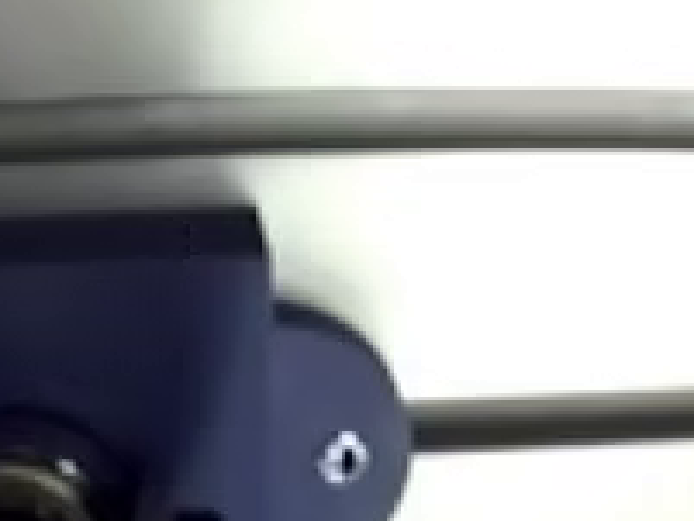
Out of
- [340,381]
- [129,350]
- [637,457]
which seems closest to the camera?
[129,350]

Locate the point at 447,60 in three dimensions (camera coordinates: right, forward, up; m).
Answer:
(0.015, 0.195, 0.030)

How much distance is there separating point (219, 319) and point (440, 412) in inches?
2.21

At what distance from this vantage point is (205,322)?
17.8cm

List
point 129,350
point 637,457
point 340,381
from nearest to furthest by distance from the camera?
point 129,350
point 340,381
point 637,457

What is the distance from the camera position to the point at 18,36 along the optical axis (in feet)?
0.61

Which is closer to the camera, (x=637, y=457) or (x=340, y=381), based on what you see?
(x=340, y=381)

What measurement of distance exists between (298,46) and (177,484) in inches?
2.58

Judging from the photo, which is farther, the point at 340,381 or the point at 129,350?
the point at 340,381

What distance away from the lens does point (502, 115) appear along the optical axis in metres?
0.21

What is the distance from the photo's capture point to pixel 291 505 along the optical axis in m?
0.20

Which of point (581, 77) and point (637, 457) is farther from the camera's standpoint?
point (637, 457)

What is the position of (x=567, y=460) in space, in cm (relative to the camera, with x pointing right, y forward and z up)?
(3.7, 21.8, -3.3)

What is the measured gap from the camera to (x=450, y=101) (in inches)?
8.05

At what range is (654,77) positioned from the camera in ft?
0.66

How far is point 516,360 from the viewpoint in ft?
0.69

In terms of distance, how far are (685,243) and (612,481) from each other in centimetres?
4.3

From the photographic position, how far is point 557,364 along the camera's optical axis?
0.21 metres

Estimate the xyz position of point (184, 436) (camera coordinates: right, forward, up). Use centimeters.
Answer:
(-2.2, 18.2, -2.4)

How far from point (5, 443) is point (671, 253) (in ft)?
0.35

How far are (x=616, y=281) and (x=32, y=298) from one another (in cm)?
9.2

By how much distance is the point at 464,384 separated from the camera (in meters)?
0.21
